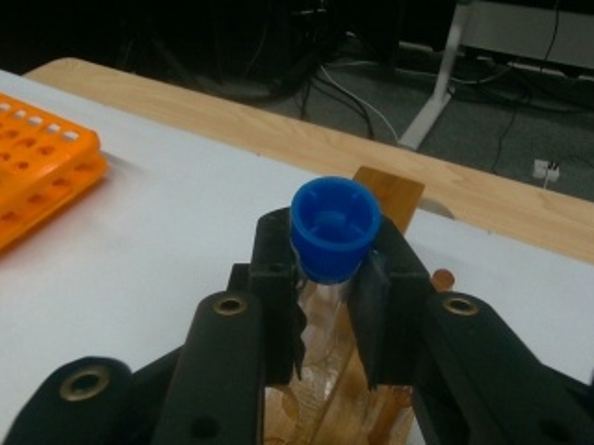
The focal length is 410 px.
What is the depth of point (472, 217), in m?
0.332
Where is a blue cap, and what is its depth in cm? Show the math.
Location: (335, 227)
Opposite edges: (307, 273), (353, 181)
Size in pixels = √((353 − 307)² + (273 − 181)²) = 103 px
Actual size ≈ 2.2 cm
Depth = focal length × actual size ÷ size in pixels = 410 × 2.2 ÷ 103 = 8.8 cm
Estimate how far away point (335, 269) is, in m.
0.085
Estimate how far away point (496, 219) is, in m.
0.330
